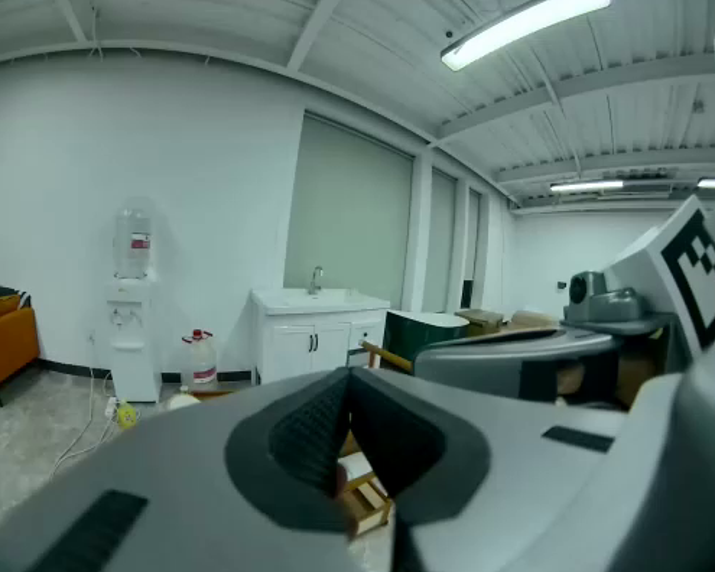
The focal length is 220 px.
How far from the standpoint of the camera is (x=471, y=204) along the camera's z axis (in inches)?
134.67

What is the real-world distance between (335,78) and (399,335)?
97.67 inches

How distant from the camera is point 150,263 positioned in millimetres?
1140

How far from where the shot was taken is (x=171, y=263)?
1.232 m

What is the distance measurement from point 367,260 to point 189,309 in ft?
5.567

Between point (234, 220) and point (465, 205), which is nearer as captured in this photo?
point (234, 220)

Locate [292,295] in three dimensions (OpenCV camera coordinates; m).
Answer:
(-0.509, 0.080, 1.670)

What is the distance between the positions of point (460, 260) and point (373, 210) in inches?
66.41

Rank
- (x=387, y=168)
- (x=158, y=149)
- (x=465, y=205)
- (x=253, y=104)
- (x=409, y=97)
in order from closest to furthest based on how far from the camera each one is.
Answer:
1. (x=158, y=149)
2. (x=253, y=104)
3. (x=409, y=97)
4. (x=387, y=168)
5. (x=465, y=205)

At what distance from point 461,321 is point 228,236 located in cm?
241.2

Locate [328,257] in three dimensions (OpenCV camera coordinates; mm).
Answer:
(-272, -264, 2024)

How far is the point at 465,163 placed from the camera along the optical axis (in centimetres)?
266.8

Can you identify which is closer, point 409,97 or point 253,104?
point 253,104

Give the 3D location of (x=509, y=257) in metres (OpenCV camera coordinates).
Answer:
(3.220, -0.532, 4.112)

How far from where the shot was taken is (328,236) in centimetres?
199.0

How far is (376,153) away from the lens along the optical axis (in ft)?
7.099

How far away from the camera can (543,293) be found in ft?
11.951

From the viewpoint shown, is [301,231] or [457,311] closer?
[301,231]

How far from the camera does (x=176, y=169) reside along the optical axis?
112.7cm

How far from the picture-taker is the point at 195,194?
1.242 metres

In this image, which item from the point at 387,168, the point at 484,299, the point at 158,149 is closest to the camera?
the point at 158,149

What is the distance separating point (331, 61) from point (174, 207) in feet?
5.749

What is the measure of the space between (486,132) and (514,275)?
317.4 centimetres
